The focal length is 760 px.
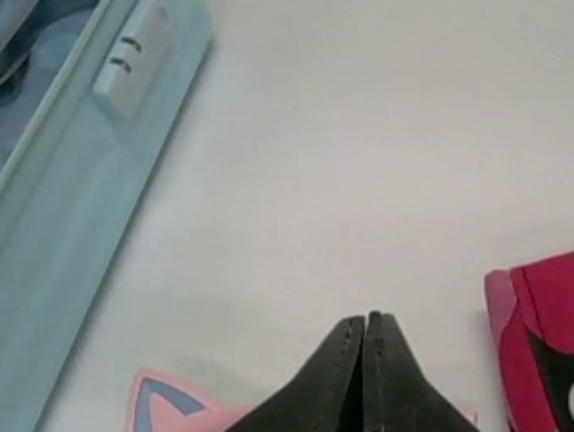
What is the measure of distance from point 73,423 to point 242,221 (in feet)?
0.518

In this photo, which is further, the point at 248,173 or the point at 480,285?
the point at 248,173

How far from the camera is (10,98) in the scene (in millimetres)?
647

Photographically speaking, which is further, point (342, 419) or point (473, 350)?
point (473, 350)

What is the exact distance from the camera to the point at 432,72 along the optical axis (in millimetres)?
514

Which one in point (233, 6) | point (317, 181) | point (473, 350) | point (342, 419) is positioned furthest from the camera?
point (233, 6)

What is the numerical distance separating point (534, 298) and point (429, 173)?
136mm

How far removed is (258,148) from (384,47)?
117 mm

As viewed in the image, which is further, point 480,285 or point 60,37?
point 60,37

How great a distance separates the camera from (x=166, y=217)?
1.739 ft

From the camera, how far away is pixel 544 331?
341 mm

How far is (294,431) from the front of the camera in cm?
8.9

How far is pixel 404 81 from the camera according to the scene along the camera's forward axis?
51.9cm

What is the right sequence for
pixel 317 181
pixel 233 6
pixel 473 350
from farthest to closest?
pixel 233 6, pixel 317 181, pixel 473 350

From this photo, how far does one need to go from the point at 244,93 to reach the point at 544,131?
8.88 inches

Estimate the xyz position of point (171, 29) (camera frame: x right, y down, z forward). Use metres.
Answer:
(-0.077, -0.127, 0.537)

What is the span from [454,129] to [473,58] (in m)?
0.062

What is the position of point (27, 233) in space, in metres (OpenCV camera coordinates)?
(-0.141, 0.010, 0.440)

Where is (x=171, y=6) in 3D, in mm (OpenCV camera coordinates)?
(-77, -143, 539)

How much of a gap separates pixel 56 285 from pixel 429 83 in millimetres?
268

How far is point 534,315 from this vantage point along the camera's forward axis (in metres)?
0.347

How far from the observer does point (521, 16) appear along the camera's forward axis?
1.678 feet

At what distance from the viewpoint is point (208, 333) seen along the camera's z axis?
18.28 inches
